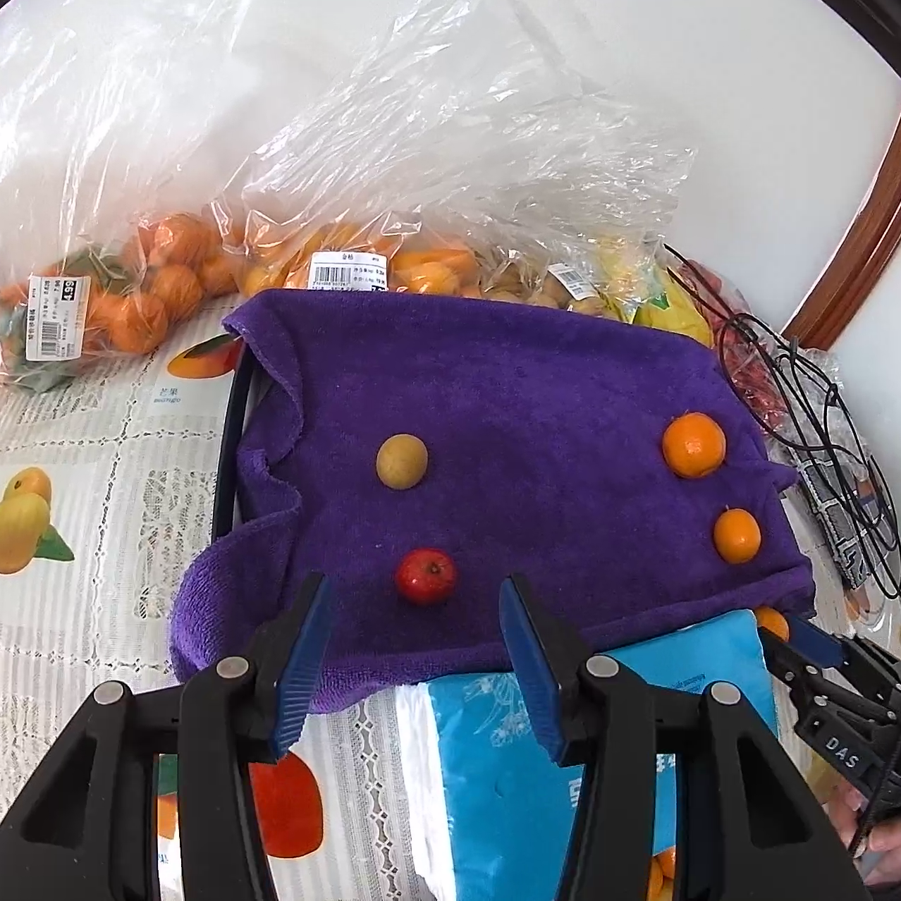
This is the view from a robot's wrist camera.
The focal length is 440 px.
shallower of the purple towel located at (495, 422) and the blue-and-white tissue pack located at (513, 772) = blue-and-white tissue pack
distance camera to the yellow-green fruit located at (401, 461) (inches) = 8
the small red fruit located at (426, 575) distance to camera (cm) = 17
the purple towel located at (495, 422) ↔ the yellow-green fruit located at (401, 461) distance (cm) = 7
